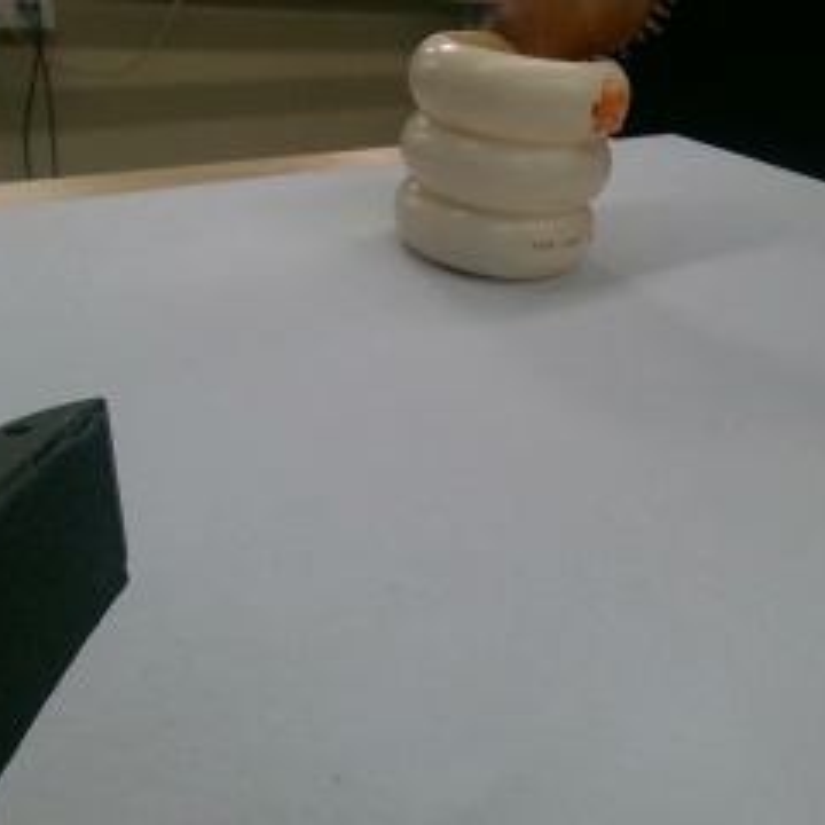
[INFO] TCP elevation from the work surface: 81 mm
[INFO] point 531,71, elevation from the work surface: 95 mm
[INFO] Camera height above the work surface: 143 mm
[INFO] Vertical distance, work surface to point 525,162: 59 mm
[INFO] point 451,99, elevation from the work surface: 79 mm
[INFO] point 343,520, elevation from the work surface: 0 mm
